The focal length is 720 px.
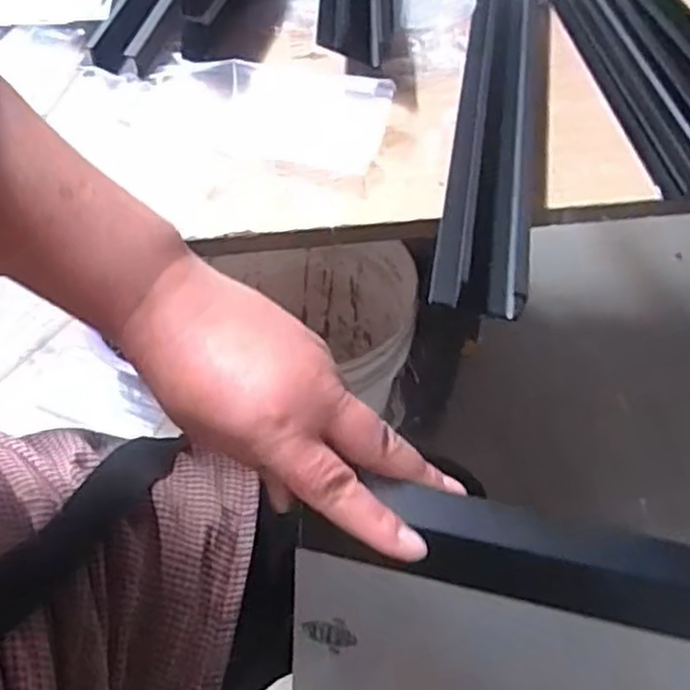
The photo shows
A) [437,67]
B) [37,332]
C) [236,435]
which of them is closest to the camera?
[236,435]

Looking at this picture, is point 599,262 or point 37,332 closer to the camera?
point 37,332

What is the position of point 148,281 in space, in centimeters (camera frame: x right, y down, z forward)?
(-8.4, -2.7, 30.5)

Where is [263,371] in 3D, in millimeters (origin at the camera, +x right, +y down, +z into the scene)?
(-34, 11, 300)

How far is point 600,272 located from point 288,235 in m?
1.471

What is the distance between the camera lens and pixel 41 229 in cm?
28.5

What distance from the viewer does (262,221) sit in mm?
429

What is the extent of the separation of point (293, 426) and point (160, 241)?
99 mm

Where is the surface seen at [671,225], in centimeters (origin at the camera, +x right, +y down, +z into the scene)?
(73.4, -26.8, 163.8)

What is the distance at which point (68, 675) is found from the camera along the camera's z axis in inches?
13.24

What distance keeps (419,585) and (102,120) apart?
88.2 cm

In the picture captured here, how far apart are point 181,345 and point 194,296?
2.3 cm

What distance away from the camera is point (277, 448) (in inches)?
11.61

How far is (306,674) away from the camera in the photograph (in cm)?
107.7

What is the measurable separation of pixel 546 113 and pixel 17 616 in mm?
446

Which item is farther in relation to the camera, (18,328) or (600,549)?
(18,328)

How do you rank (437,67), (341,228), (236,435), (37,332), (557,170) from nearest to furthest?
(236,435)
(341,228)
(557,170)
(437,67)
(37,332)

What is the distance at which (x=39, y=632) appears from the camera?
1.038 ft

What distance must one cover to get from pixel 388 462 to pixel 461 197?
0.195 m

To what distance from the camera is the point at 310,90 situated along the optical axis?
1.617 feet

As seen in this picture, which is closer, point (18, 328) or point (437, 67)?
point (437, 67)

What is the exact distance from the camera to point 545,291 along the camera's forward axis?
180.7 centimetres

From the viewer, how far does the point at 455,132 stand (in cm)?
49.2
